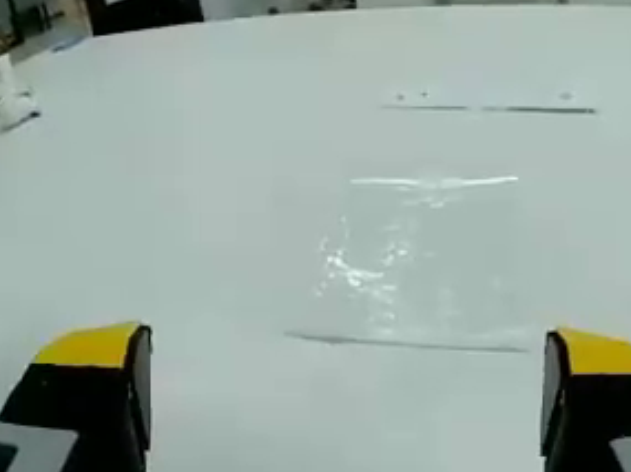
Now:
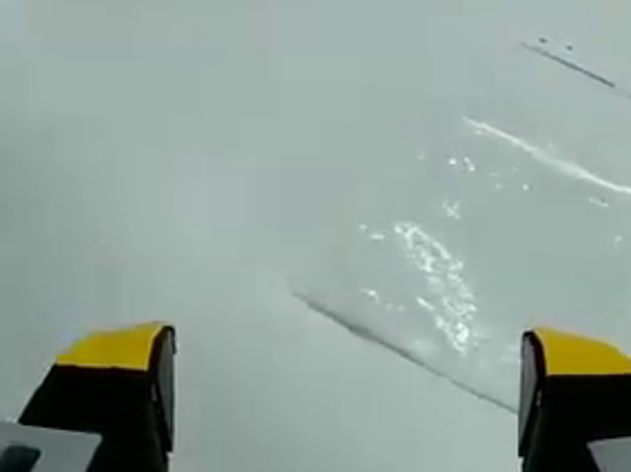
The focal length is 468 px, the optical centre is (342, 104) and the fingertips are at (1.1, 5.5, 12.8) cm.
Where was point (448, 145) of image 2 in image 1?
[348, 203]
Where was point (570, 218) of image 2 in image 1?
[464, 222]
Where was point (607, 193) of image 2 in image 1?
[482, 190]
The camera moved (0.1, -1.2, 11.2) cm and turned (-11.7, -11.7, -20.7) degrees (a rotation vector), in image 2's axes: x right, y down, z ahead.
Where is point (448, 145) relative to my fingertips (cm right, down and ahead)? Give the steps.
In image 1: (348, 203)
Lens distortion: too large to triangulate
Estimated depth ≈ 34.0 cm
Right of the camera = (x − centre x) × depth / focal length = (448 − 342) × 34.0 / 468 = 7.7 cm
Down from the camera = (y − centre y) × depth / focal length = (145 − 104) × 34.0 / 468 = 3.0 cm
Offset = (right, down, depth) − fingertips = (7.7, 3.0, 34.0) − (1.1, 5.5, 12.8) = (6.6, -2.5, 21.2) cm
Would closing now pinch that exact spot? no
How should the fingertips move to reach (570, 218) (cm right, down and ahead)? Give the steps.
In image 1: (464, 222)
Lens distortion: too large to triangulate
Estimated depth ≈ 28.3 cm
Right of the camera ≈ 15.3 cm
Down from the camera ≈ 7.7 cm
Offset = (right, down, depth) − fingertips = (15.3, 7.7, 28.3) − (1.1, 5.5, 12.8) = (14.2, 2.2, 15.5) cm
Would closing now pinch that exact spot? no
